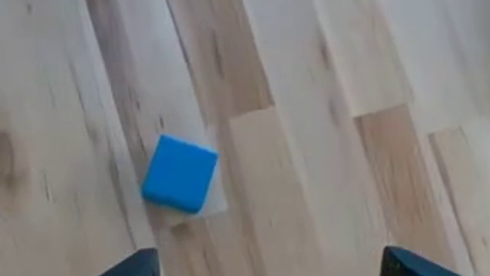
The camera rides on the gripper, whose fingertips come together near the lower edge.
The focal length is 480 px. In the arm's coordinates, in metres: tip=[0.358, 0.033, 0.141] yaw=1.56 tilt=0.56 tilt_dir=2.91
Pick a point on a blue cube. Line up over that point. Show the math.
Blue cube: at (180, 173)
Where the gripper would land: (213, 271)
Error right in the image ≈ -0.020 m
Error up in the image ≈ 0.048 m
Image right, in the arm's axes = (cos(yaw), sin(yaw)) = (cos(1.56), sin(1.56)) = (0.011, 1.000)
Image up, in the arm's axes = (-sin(yaw), cos(yaw)) = (-1.000, 0.011)
Move = error right × image right + error up × image up = -0.020 × (0.011, 1.000) + 0.048 × (-1.000, 0.011) = (-0.048, -0.019) m
New position = tip + move = (0.358, 0.033) + (-0.048, -0.019) = (0.310, 0.014) m
Distance to move = √((-0.048)² + (-0.019)²) = 0.052 m
Lined up already (within 0.02 m)? 0.052 ≥ 0.02, so no
